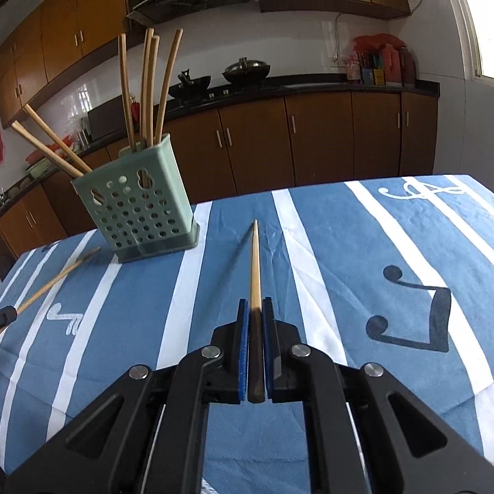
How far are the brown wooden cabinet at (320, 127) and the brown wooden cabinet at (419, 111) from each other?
76.8 cm
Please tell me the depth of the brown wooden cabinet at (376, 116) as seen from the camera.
116.3 cm
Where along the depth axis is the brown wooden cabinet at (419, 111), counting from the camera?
110.3 cm
